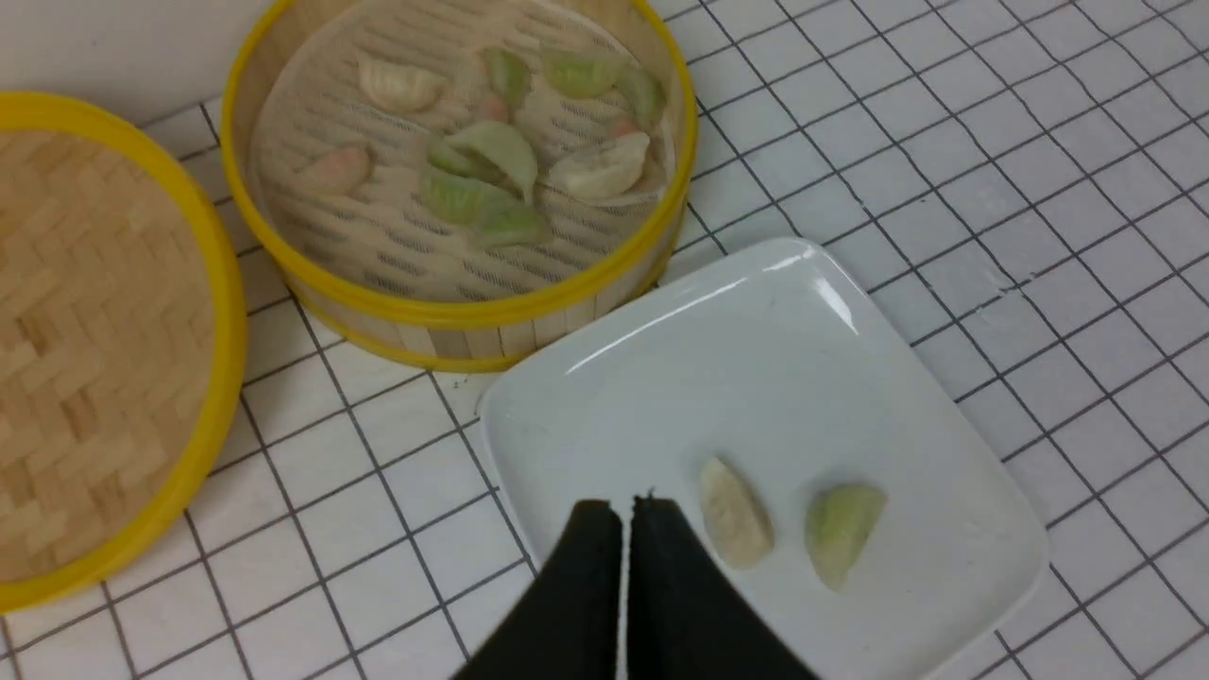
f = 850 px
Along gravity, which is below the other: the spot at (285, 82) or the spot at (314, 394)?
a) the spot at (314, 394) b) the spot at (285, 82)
a
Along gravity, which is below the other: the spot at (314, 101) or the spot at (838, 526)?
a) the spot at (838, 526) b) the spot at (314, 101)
a
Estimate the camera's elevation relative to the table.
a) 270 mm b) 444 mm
b
